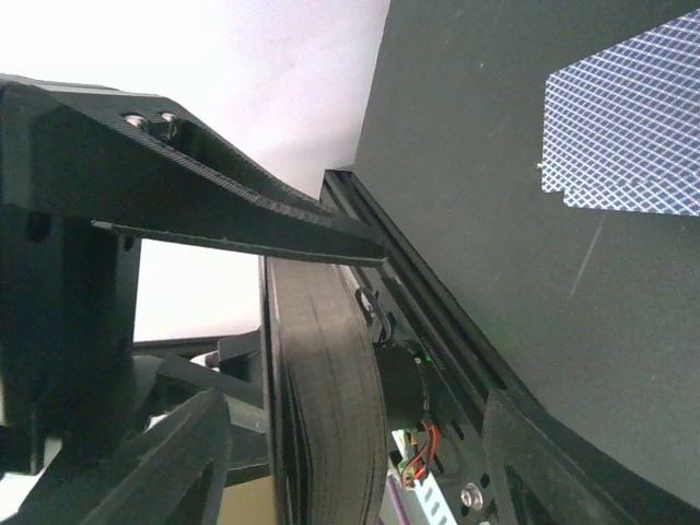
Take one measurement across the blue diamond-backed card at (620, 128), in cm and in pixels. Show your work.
Real size ≈ 7.3 cm
Opposite edges: (620, 44), (620, 209)
Size in the image = 209 - 44 = 165 px
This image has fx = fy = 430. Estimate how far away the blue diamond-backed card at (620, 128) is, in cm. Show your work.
Depth = focal length × real size / size in the image = 430 × 7.3 / 165 = 19.0 cm
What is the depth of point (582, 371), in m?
0.21
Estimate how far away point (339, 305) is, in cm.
11.0
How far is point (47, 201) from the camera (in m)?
0.08
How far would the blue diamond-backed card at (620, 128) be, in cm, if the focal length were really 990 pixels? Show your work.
Depth = focal length × real size / size in the image = 990 × 7.3 / 165 = 43.8 cm
